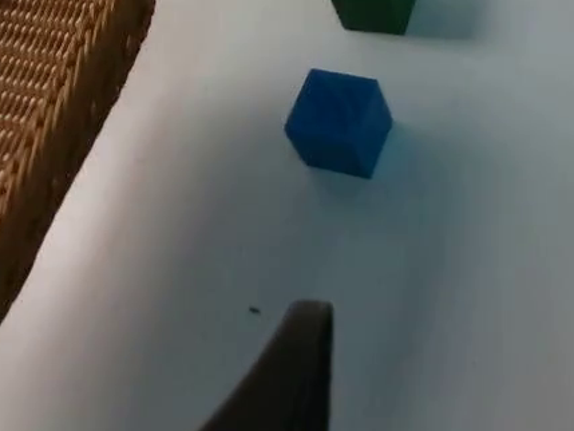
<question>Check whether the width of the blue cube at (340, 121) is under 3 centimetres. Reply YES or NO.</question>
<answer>NO</answer>
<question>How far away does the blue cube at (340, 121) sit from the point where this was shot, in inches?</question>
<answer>It's 20.2 inches away.</answer>
